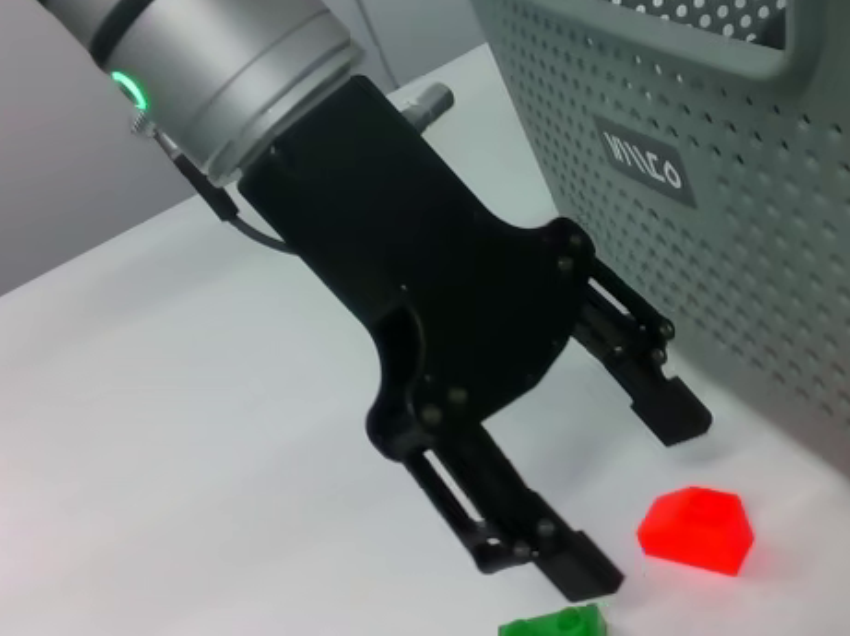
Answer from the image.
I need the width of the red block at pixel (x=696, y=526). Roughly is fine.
32 mm
